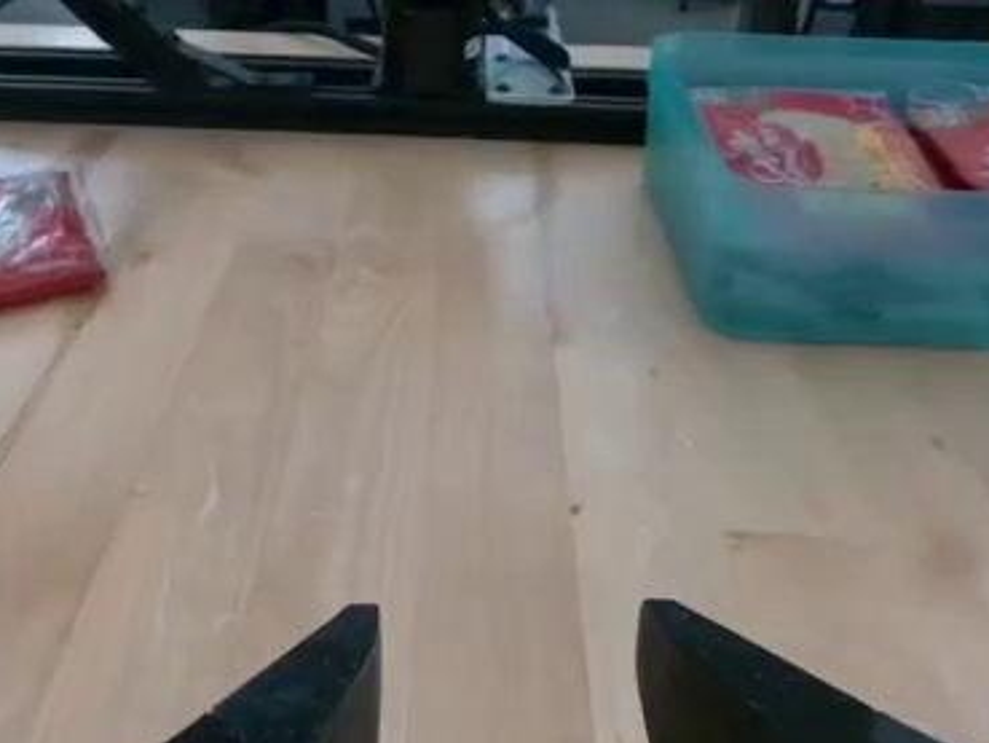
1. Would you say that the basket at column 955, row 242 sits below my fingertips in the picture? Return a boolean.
false
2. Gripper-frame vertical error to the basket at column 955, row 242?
up: 1.2 in
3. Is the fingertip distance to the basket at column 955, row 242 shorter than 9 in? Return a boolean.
false
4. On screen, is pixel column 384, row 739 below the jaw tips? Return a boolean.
true
